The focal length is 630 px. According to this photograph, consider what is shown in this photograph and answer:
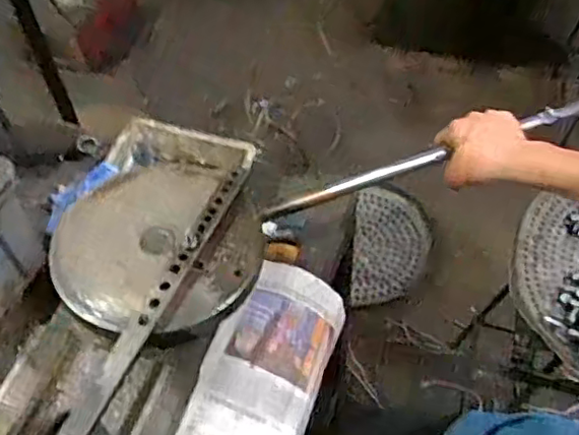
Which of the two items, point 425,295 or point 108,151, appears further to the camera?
point 425,295

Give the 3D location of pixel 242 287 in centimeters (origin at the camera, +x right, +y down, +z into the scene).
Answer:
(-4.2, 6.2, 56.8)

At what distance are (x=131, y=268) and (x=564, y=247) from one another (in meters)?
0.555

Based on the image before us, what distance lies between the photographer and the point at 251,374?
631 mm

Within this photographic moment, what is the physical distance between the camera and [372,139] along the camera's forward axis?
6.404ft

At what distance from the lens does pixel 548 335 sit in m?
0.740

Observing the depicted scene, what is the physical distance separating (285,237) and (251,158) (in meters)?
0.116

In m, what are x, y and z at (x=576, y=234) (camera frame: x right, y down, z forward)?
(0.379, 0.022, 0.821)

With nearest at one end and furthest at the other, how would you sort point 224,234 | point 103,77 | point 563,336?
point 224,234 < point 563,336 < point 103,77

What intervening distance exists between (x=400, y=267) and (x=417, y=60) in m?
0.813

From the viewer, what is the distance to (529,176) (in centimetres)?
60.1

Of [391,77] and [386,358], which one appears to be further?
[391,77]

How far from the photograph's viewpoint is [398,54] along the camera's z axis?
2.067 m

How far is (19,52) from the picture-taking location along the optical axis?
88.28 inches

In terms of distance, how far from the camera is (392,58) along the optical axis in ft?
6.821

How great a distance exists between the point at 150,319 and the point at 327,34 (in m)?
2.036

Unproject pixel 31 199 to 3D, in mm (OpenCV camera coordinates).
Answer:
(-331, -22, 838)

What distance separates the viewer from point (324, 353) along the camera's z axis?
668 mm

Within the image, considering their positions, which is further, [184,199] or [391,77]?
[391,77]

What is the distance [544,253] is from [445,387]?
70.2cm

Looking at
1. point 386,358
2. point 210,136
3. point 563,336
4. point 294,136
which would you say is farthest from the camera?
point 294,136

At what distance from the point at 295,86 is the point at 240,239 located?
1.416 m

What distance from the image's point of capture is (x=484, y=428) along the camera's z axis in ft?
1.971
